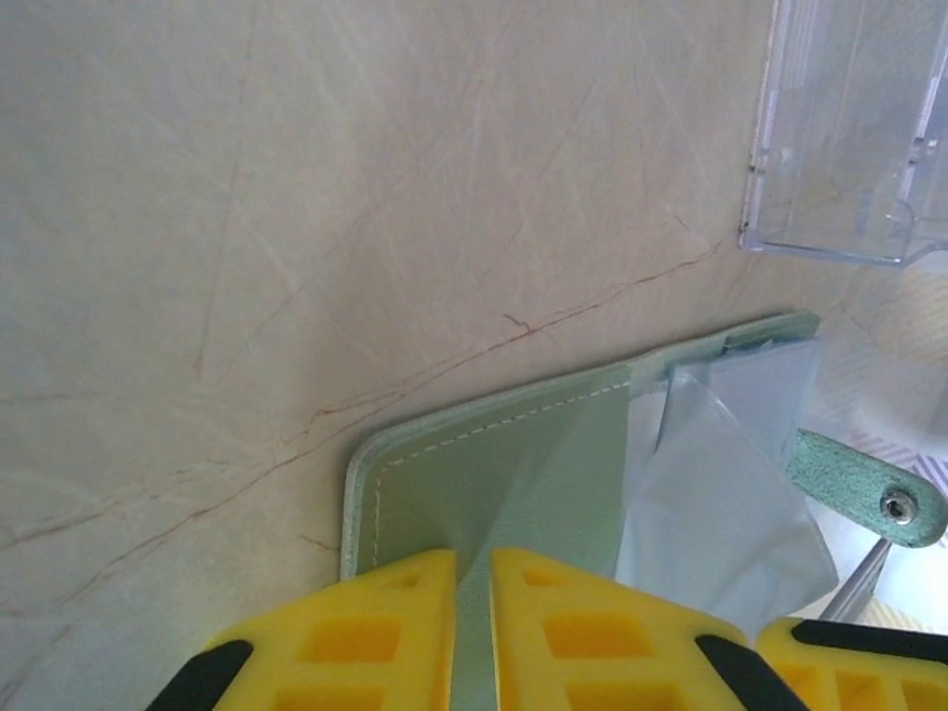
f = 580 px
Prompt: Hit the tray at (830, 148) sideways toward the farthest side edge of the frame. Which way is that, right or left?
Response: Left

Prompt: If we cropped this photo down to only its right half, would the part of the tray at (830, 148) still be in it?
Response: Yes

